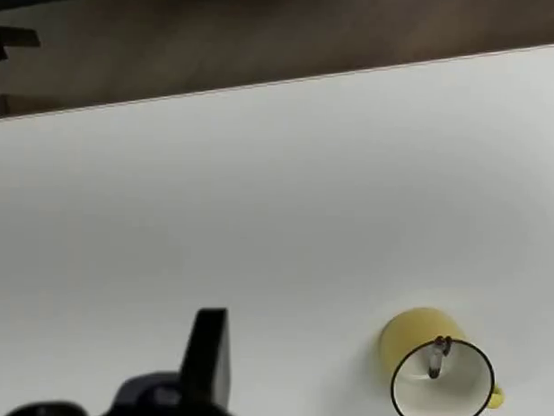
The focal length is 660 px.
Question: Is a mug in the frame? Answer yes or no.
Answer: yes

